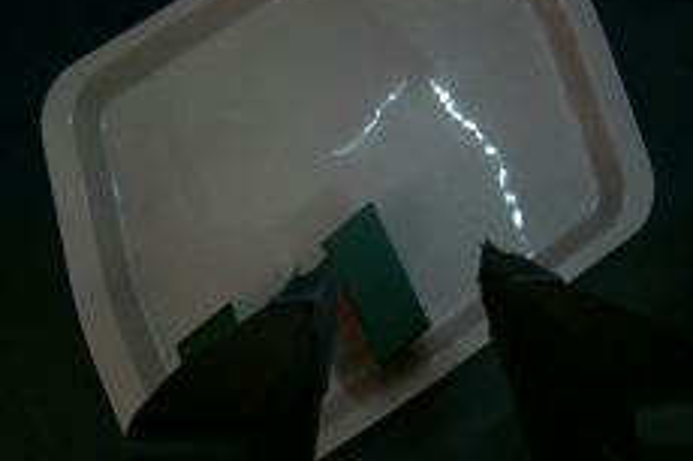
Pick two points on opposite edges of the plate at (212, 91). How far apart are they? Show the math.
True span ~ 21.9 cm
Opposite edges: (81, 327), (599, 25)
Apparent span = sqrt((599 - 81)**2 + (327 - 25)**2) = 600 px
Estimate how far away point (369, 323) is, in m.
0.149
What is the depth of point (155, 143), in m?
0.192
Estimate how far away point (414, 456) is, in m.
0.176
